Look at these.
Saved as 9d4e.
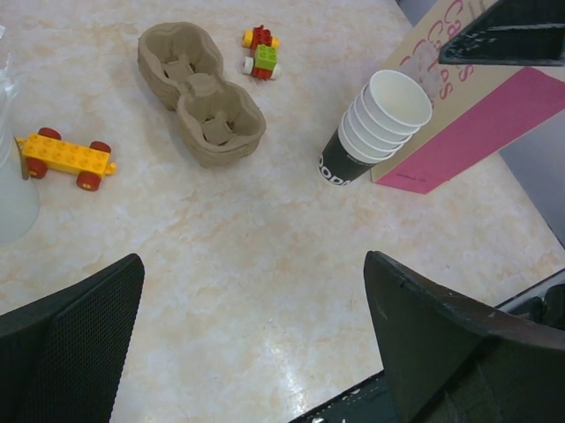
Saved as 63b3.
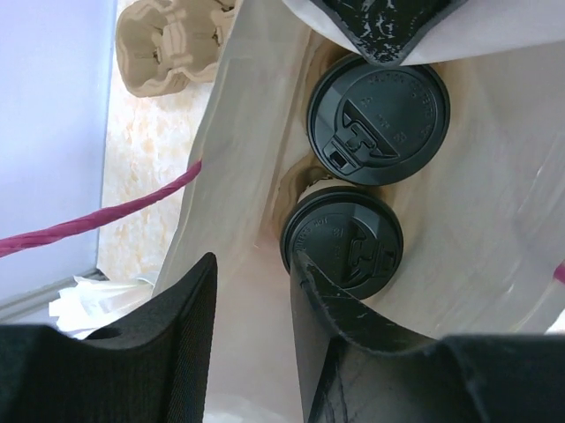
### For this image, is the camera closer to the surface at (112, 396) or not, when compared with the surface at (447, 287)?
Yes.

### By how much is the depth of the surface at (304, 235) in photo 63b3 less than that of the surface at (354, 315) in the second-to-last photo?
0.250 meters.

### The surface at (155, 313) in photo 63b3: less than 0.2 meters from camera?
Yes.

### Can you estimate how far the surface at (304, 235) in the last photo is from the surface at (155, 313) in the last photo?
0.203 meters.

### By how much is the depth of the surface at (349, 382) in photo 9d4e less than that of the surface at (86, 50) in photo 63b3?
0.098 meters.

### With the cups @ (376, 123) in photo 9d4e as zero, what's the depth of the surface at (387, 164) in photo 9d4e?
0.145 meters.

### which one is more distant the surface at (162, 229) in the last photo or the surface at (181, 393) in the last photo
The surface at (162, 229) in the last photo.

